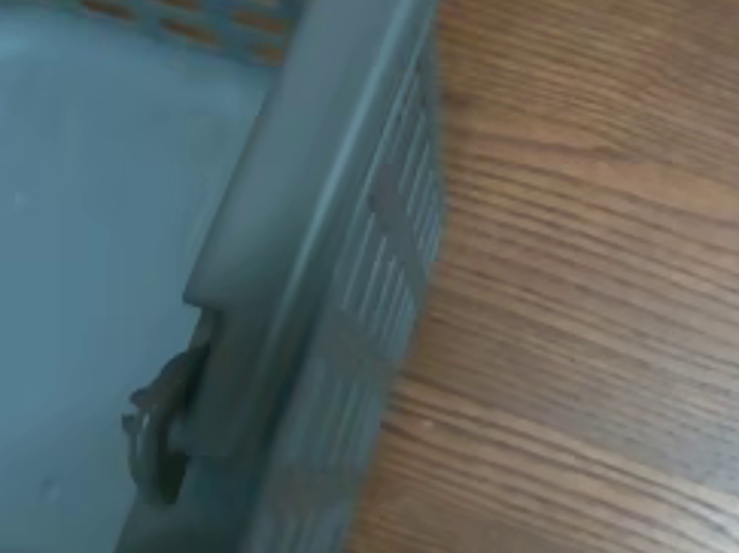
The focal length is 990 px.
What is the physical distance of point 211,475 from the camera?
0.552 feet

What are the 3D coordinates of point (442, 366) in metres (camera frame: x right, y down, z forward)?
(0.031, 0.037, 0.408)

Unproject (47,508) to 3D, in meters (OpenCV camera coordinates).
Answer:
(-0.119, 0.089, 0.403)

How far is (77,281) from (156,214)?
0.132ft

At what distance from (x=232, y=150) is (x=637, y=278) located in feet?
0.566

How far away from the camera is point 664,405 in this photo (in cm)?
38.5

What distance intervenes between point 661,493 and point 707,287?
8.7 cm

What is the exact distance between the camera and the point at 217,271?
16.5 centimetres

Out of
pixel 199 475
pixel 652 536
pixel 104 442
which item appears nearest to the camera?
pixel 199 475

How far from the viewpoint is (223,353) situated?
0.163 metres

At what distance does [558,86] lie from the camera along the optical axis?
424 millimetres

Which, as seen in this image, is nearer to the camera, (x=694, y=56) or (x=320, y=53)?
(x=320, y=53)

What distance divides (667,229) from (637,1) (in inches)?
4.10

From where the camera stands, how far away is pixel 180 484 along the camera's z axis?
168 millimetres

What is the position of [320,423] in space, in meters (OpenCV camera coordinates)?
(-0.012, 0.041, 0.282)

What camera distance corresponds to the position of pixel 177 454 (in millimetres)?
166

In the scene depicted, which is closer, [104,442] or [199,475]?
[199,475]

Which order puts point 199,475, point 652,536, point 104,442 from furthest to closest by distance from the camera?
point 104,442, point 652,536, point 199,475

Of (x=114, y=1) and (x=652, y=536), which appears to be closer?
(x=652, y=536)

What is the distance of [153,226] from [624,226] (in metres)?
0.191

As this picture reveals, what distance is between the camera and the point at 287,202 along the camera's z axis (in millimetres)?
166

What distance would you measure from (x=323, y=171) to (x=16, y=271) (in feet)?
0.957

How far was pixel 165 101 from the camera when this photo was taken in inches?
17.09
